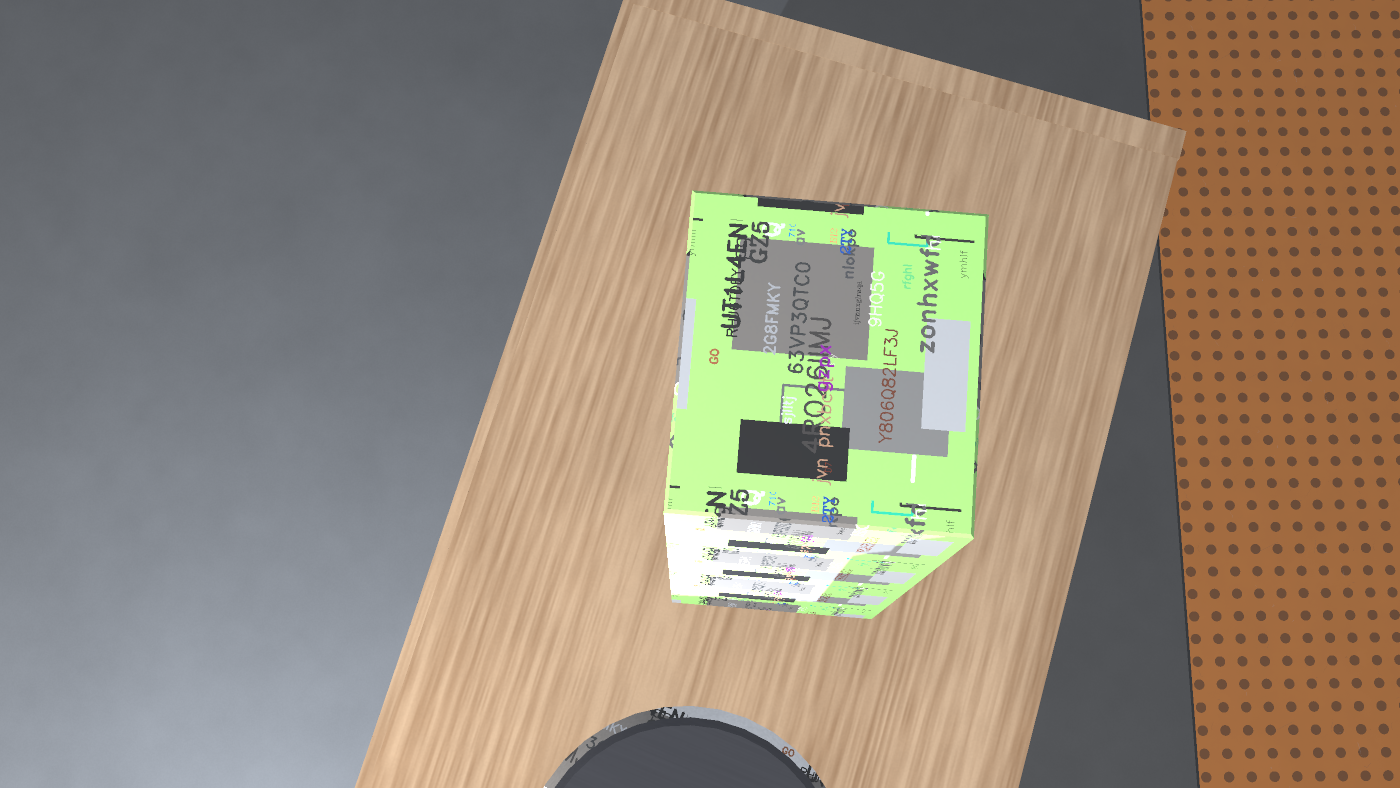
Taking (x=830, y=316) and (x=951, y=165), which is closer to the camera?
(x=830, y=316)

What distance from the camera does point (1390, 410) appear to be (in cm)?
183.1

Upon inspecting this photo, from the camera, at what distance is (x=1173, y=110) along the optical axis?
190.8 cm

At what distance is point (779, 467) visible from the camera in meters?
0.350

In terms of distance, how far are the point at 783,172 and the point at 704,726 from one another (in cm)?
23.4

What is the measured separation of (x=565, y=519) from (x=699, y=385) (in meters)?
0.204

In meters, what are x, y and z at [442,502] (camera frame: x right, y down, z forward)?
(-0.138, 0.058, 0.876)

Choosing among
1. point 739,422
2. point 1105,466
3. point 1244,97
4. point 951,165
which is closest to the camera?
point 739,422

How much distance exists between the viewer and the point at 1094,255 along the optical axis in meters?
0.569

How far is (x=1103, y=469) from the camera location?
34.75 inches

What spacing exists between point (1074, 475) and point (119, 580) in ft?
1.768

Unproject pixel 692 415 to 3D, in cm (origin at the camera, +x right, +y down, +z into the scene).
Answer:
(-0.2, 0.5, 35.2)

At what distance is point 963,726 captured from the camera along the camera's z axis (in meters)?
0.534

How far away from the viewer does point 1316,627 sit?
5.832 feet

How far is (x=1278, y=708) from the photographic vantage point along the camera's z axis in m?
1.758

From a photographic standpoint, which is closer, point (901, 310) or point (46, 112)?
point (901, 310)

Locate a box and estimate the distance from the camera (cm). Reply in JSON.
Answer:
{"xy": [823, 402], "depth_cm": 35.3}

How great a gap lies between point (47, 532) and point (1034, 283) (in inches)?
22.22
